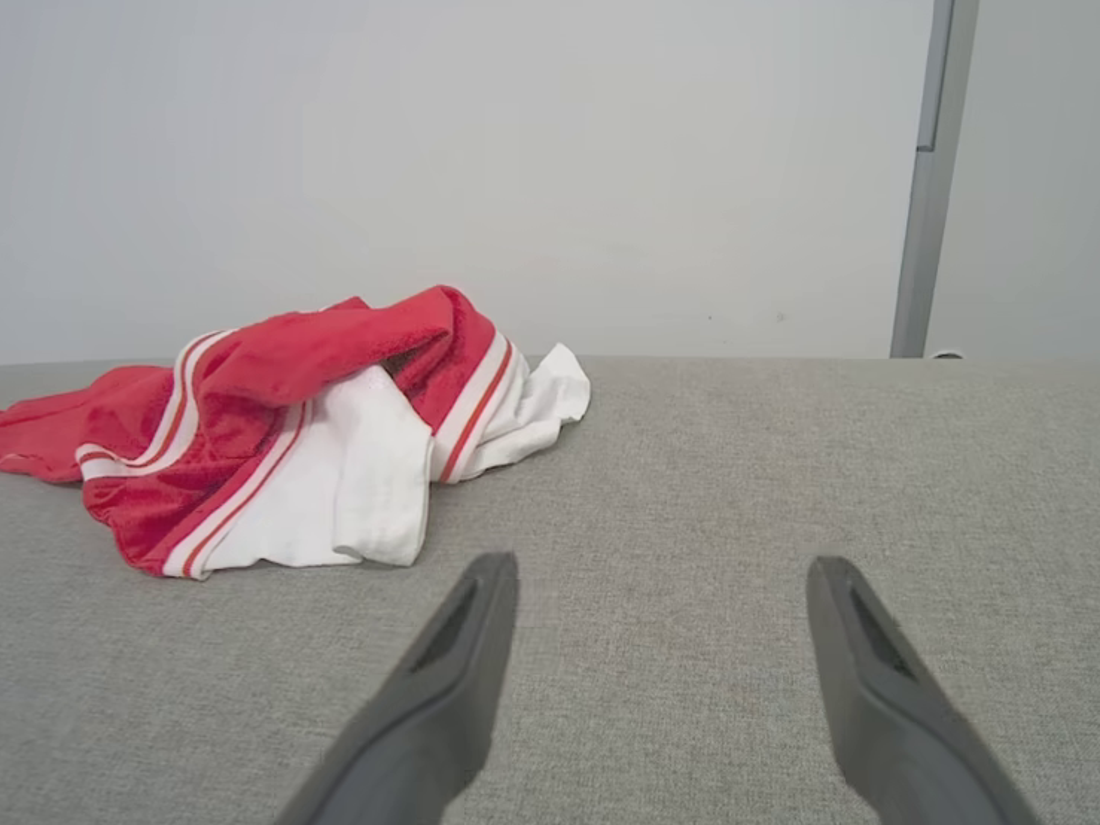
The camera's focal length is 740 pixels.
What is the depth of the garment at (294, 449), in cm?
33.4
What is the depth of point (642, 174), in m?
0.625
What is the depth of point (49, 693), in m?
0.254
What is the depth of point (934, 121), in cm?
58.6
